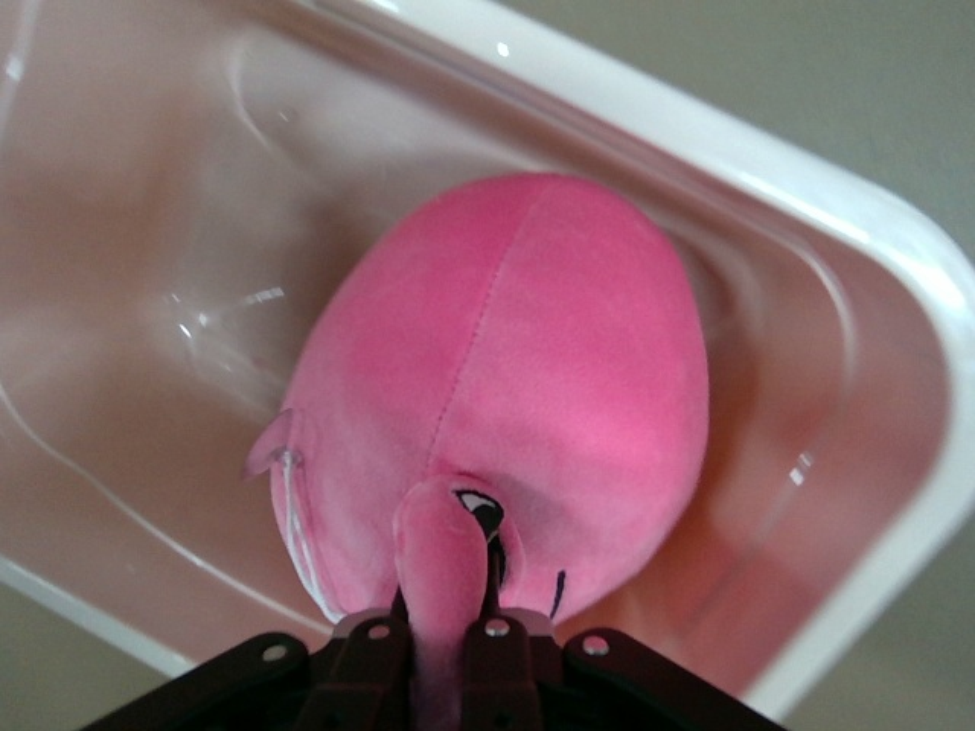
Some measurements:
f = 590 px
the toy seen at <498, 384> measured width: 15.4 centimetres.
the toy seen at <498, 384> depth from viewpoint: 16.3 centimetres.
